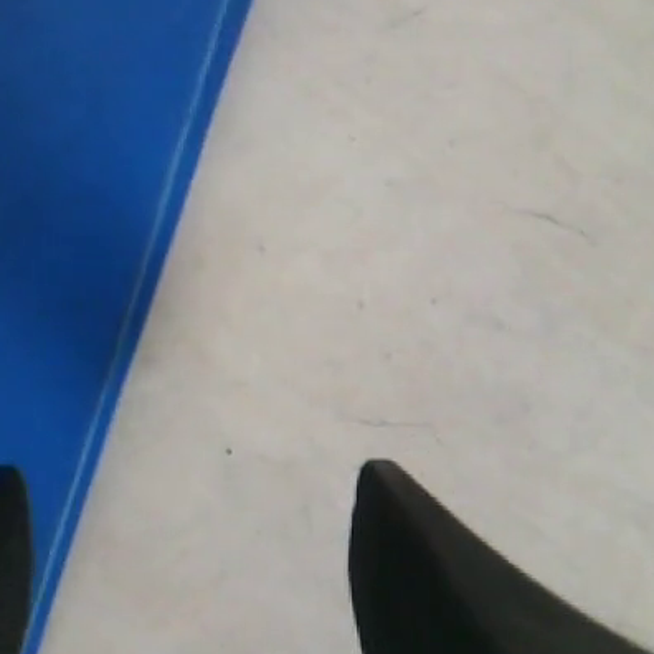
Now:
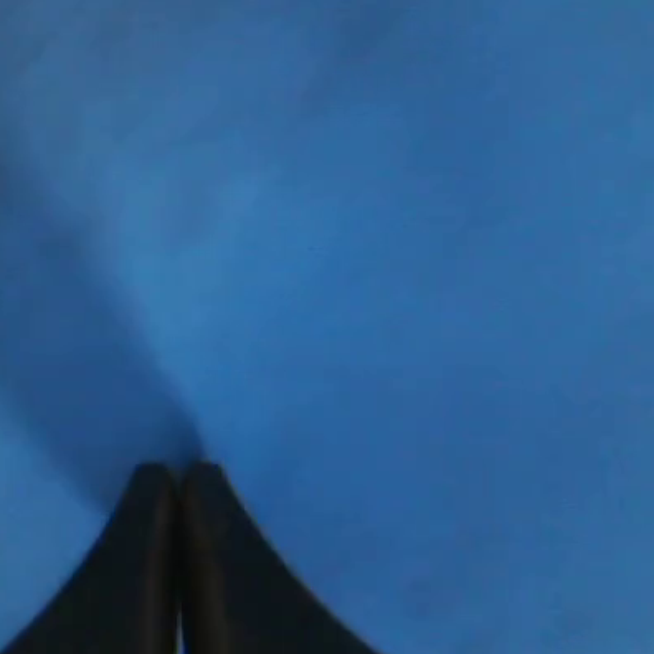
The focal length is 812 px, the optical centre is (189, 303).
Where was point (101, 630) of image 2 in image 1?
on the gripper
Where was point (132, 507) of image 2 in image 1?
on the gripper
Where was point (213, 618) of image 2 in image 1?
on the gripper
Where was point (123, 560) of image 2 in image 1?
on the gripper
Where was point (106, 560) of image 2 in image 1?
on the gripper
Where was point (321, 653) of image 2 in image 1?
on the gripper
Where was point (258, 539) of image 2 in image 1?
on the gripper
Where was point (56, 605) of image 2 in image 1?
on the gripper
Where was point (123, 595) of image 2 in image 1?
on the gripper
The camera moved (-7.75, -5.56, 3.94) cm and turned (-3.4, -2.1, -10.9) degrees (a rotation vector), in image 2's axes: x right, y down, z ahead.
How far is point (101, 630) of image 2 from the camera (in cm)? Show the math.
Match in image 1: it moves with the camera, so can't triangulate
Depth ~ 7.6 cm
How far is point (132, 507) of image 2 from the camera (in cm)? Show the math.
Match in image 1: it moves with the camera, so can't triangulate
Depth ~ 10.2 cm
